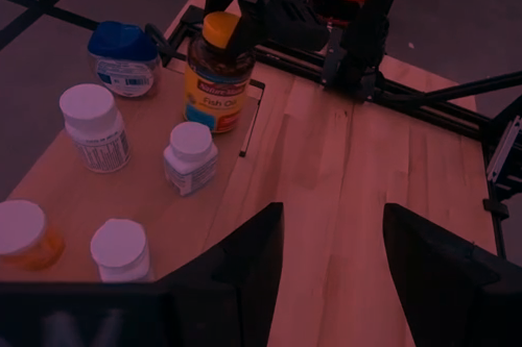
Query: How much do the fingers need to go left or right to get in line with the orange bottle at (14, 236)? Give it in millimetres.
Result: left 237 mm
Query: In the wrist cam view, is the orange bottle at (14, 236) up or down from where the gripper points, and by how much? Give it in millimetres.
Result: down 86 mm
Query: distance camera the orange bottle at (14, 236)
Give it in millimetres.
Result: 258 mm
